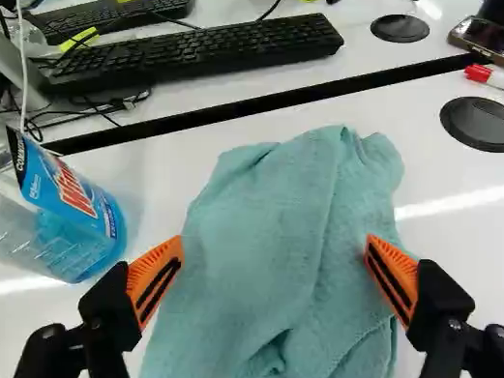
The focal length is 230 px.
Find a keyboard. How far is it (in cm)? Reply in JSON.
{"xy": [200, 54], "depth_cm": 33.6}
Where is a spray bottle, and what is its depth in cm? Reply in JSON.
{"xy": [45, 205], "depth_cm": 14.9}
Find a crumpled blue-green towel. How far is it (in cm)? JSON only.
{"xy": [286, 249], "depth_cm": 17.9}
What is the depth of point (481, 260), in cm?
18.8
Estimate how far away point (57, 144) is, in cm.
30.8
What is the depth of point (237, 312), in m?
0.161
